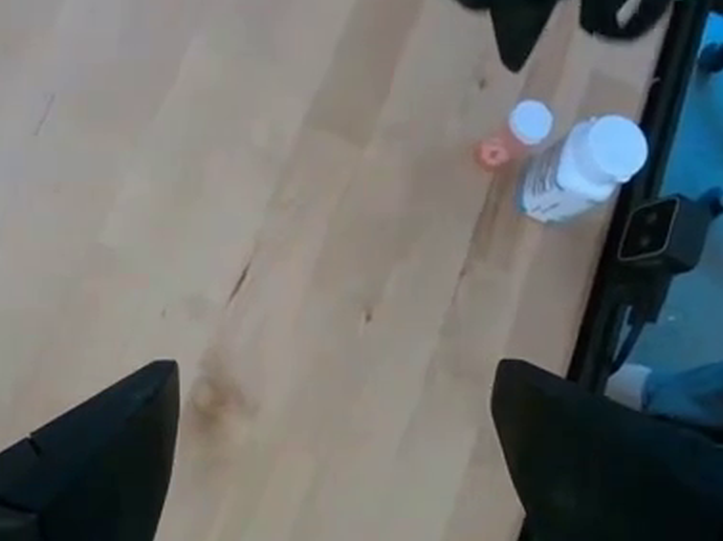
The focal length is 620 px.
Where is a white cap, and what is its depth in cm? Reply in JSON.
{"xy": [618, 146], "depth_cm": 37.7}
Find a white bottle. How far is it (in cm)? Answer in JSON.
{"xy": [580, 169], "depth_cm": 38.6}
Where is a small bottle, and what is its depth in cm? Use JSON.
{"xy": [515, 129], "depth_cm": 39.8}
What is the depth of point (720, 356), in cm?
136.5
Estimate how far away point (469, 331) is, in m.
0.431
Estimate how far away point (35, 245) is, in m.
0.402
